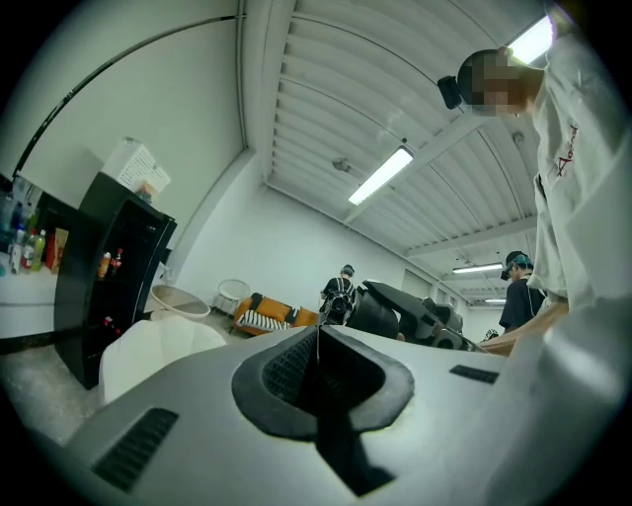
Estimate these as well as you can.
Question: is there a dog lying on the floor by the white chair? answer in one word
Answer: no

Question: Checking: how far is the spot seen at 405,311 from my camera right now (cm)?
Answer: Roughly 17 cm from the viewpoint.

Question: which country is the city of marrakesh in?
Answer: morocco

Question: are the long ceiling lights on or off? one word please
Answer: on

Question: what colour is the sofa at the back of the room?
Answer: orange-brown

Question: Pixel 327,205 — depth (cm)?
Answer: Approximately 320 cm.

